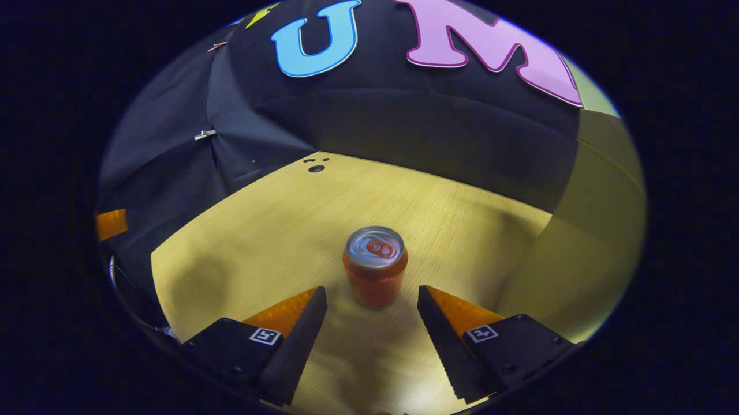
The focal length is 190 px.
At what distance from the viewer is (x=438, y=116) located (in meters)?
0.33

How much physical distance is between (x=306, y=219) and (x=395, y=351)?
1.007ft

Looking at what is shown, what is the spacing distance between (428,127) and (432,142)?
0.04m

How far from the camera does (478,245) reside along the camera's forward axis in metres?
0.27

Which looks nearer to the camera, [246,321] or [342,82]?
[246,321]

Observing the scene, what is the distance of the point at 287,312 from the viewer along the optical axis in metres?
0.10

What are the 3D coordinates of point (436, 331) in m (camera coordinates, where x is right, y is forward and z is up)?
(0.042, 0.090, -0.085)

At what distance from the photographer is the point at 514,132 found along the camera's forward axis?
0.821 ft

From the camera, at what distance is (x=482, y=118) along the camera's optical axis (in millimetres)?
272

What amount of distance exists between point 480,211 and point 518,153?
177 millimetres

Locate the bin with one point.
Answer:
(582,248)

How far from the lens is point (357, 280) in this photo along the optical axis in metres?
0.15

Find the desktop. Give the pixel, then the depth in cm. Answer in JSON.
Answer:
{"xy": [259, 231], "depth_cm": 33.8}

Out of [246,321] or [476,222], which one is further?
[476,222]

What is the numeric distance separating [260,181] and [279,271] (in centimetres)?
41.3

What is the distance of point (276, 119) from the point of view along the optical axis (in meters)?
0.56

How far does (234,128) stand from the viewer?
0.55m

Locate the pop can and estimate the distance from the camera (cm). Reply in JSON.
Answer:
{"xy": [374, 266], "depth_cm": 14.0}

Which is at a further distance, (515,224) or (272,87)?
(272,87)

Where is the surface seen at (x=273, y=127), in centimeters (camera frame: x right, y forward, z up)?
(-37.8, 59.2, 38.4)
